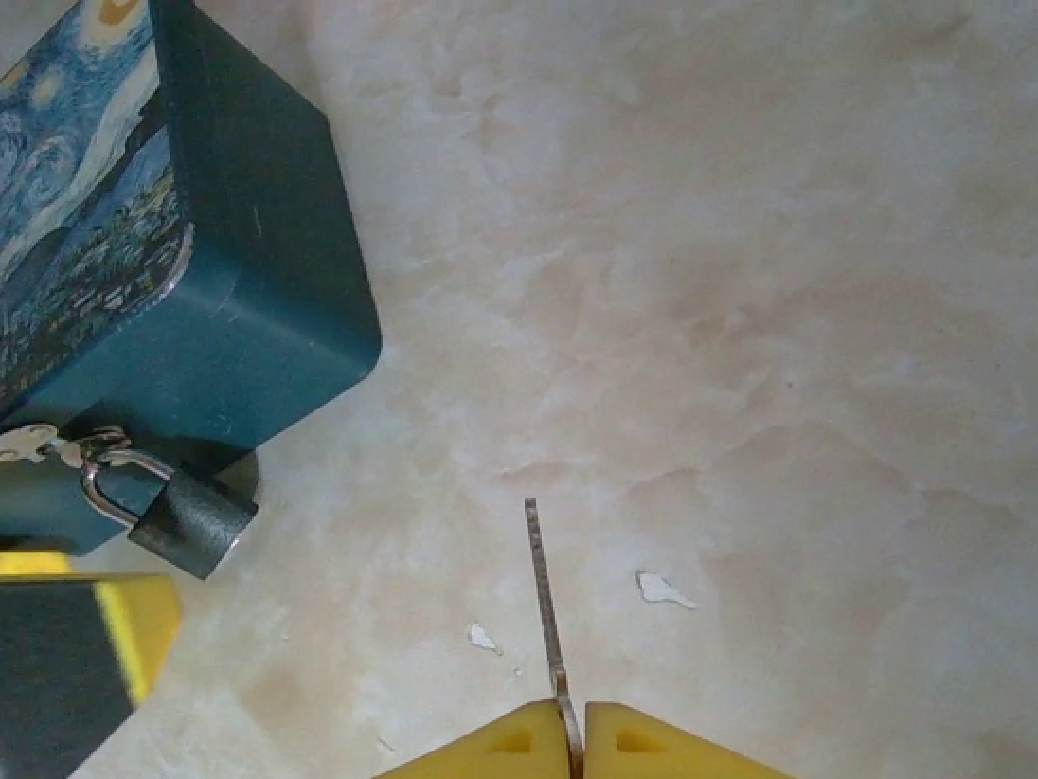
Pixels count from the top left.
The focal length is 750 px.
> What's the real length of the padlock at x=196, y=520, longest dimension?
1.8 in.
> How wide is the padlock at x=196, y=520 where the fingers would close on it?
1.0 in.
> how far away is the padlock at x=196, y=520 from the camera in this shot
8.9 in.
